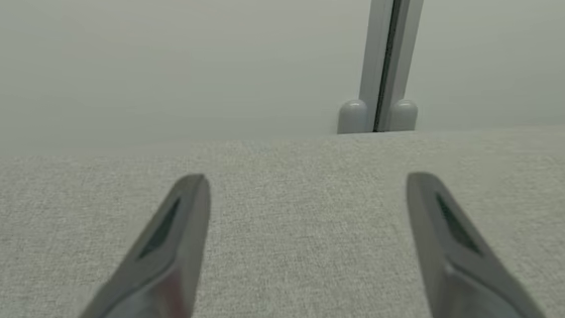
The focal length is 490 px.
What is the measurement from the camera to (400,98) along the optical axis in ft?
2.308

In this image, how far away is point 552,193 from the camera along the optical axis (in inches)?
11.38

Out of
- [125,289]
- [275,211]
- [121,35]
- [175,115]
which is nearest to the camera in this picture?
[125,289]

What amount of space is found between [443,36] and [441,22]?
21 mm

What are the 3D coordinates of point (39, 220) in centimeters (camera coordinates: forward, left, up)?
(27.0, 12.7, -3.2)

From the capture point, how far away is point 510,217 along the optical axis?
268 mm

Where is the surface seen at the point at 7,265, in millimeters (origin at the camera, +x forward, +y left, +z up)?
(238, 126, -49)

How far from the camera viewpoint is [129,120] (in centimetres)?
66.8

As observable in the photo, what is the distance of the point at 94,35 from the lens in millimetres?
602

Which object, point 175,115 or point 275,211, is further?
point 175,115

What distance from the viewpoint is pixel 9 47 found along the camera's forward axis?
59.7 cm

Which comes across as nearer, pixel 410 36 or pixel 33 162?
pixel 33 162

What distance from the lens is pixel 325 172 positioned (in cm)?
31.4

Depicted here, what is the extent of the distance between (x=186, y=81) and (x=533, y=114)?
20.48 inches

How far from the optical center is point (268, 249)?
0.804 feet

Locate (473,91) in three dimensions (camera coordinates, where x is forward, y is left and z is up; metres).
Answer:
(0.706, -0.282, 0.099)

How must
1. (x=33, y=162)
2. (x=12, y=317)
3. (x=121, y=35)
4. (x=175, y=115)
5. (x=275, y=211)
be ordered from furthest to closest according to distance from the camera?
(x=175, y=115) → (x=121, y=35) → (x=33, y=162) → (x=275, y=211) → (x=12, y=317)

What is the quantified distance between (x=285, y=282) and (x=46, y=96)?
1.704 feet

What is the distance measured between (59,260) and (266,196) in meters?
0.111

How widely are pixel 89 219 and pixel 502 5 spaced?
1.938 ft

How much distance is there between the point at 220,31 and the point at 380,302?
18.62 inches

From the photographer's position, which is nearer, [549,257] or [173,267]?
[173,267]

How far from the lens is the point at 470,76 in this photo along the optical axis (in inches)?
27.27
